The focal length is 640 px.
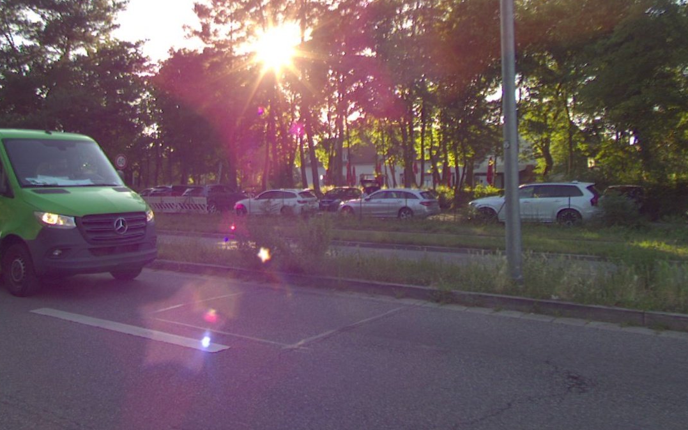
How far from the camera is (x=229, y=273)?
380 inches

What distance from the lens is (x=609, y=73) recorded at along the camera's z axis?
1209 inches

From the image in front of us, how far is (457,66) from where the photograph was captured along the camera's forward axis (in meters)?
38.5

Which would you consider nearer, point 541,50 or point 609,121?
point 609,121

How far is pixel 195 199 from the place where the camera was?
32885 millimetres

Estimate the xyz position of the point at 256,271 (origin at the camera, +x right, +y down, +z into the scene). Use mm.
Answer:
(-1302, 816, 9407)

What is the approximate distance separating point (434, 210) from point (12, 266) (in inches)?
791

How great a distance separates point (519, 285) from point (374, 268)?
6.71 feet

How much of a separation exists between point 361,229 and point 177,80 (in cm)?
3263

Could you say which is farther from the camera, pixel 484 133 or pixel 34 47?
pixel 484 133

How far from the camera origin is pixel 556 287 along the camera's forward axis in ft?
24.6

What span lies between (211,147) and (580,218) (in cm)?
3011

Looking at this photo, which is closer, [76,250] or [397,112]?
[76,250]

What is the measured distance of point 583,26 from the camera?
37.7 m

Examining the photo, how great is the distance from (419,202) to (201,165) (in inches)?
1140

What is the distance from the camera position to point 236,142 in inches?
2086

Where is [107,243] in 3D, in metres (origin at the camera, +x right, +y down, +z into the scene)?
(-3.41, 0.41, 8.86)

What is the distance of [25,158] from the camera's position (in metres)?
10.0

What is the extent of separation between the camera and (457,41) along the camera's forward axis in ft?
131

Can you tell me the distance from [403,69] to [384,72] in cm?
348

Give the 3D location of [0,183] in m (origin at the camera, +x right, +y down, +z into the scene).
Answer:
(-4.91, -0.43, 8.50)

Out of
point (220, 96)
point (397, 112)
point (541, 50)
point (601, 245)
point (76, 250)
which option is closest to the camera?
point (76, 250)

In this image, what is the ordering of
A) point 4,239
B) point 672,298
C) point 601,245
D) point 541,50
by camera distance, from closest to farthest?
1. point 672,298
2. point 4,239
3. point 601,245
4. point 541,50
